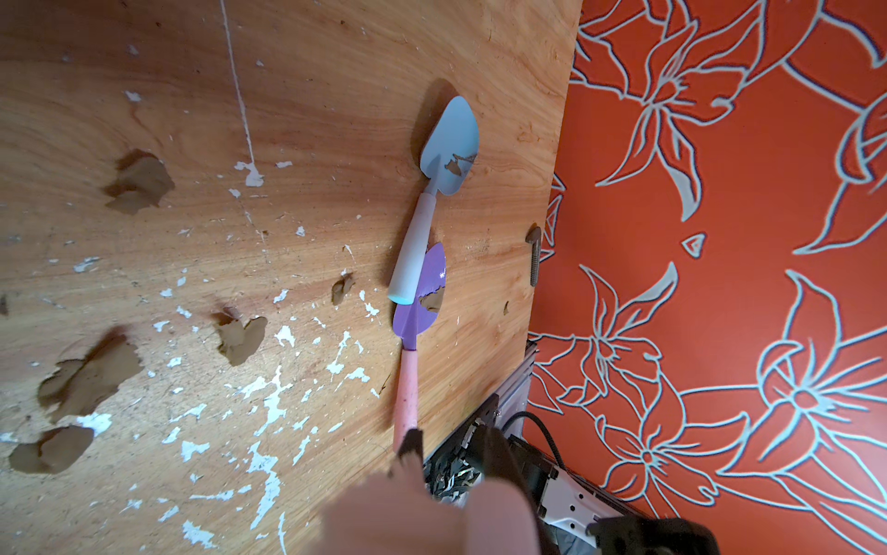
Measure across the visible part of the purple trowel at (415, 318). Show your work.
Actual span ≈ 18.2 cm
Opposite edges: (394, 428), (429, 249)
Span in pixels = √((429 - 394)² + (428 - 249)²) = 182 px
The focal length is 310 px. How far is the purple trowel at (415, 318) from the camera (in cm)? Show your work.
Depth = focal length · actual span / span in pixels = 310 · 18.2 / 182 = 31.0 cm
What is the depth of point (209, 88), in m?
0.163
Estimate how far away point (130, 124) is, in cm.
14.4
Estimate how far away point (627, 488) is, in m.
0.711
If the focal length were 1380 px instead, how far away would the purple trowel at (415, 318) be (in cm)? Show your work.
Depth = focal length · actual span / span in pixels = 1380 · 18.2 / 182 = 138.0 cm
